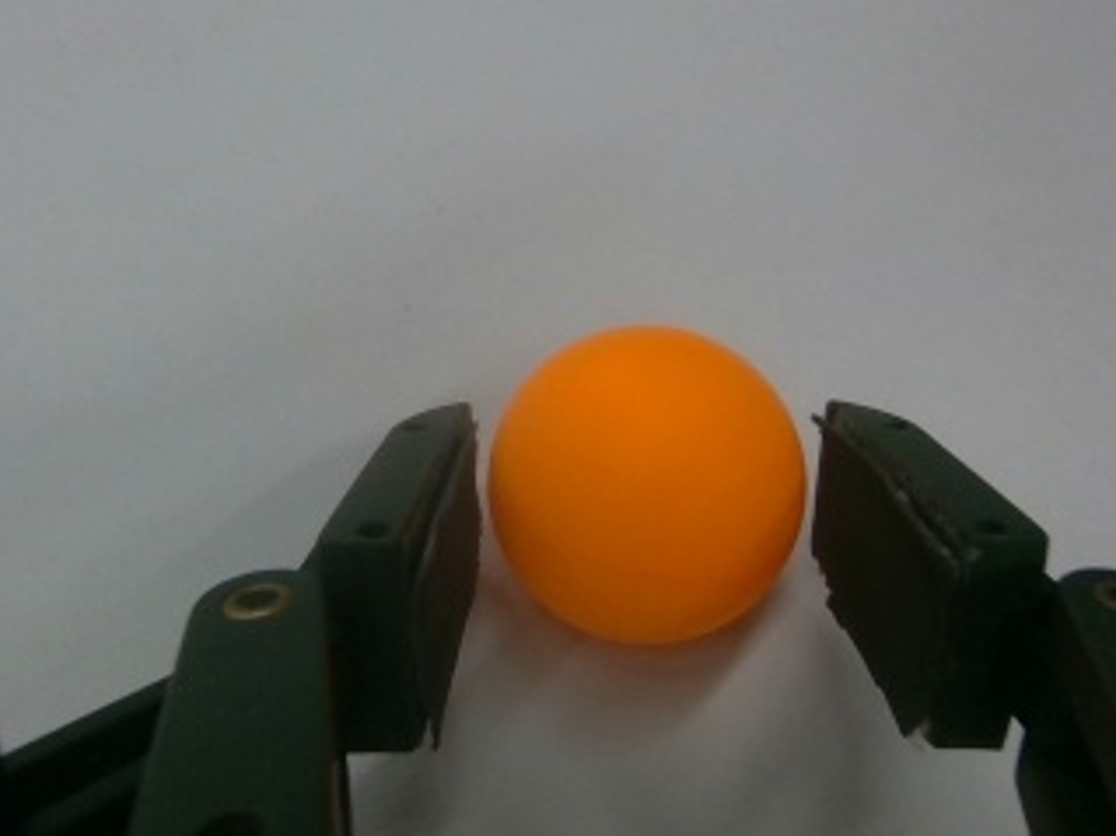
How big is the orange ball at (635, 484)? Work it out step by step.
True size ≈ 3.3 cm
Opposite edges: (491, 484), (806, 484)
Size in pixels = 806 − 491 = 315 px
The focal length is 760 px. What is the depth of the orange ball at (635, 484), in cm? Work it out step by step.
Depth = focal length × true size ÷ size in pixels = 760 × 3.3 ÷ 315 = 8.0 cm
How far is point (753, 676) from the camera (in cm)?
10.6
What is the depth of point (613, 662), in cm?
10.5
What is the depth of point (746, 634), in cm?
10.9
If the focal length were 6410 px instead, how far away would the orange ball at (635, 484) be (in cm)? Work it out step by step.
Depth = focal length × true size ÷ size in pixels = 6410 × 3.3 ÷ 315 = 67.2 cm
